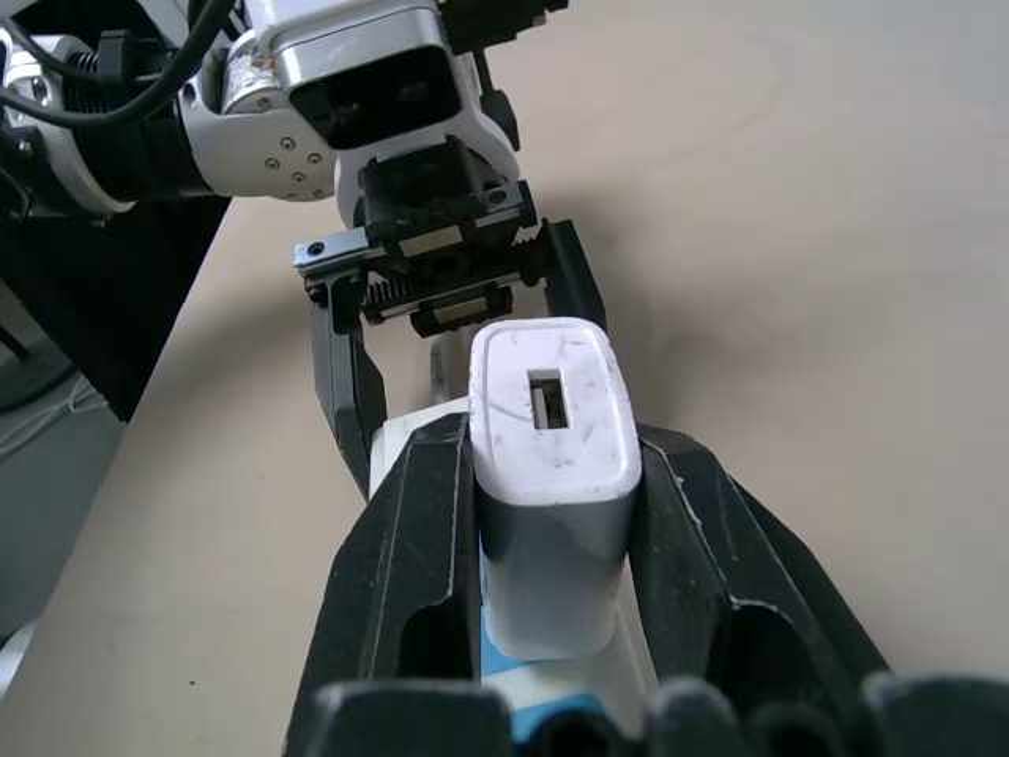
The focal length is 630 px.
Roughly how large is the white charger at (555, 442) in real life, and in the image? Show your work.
Physical span: about 5.6 cm
Edges: (547, 319), (571, 659)
Span in the image = sqrt((571 - 547)^2 + (659 - 319)^2) = 341 px
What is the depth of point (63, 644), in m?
0.193
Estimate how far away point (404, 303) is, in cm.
20.4
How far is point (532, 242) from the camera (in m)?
0.199
